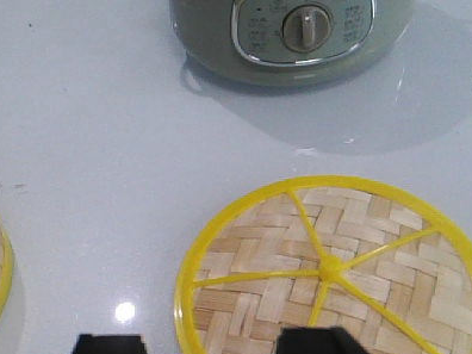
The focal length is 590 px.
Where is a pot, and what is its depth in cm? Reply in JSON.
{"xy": [267, 13], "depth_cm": 48.3}
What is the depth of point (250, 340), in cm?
38.2
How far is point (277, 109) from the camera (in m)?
0.56
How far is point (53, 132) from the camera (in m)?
0.57
